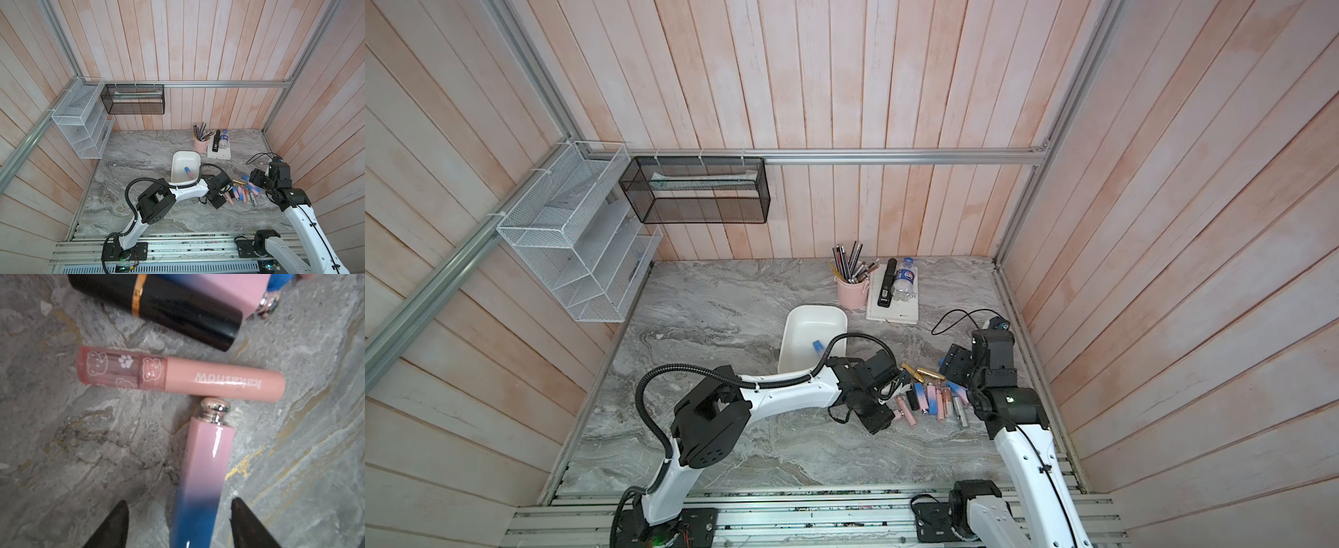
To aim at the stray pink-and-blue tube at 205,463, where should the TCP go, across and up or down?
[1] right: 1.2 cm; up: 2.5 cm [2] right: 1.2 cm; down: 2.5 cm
[1]
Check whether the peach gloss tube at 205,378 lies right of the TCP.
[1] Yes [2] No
[1]
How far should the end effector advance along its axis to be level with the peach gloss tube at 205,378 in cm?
2.1 cm
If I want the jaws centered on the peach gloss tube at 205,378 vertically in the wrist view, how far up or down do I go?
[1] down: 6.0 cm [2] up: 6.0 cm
[2]
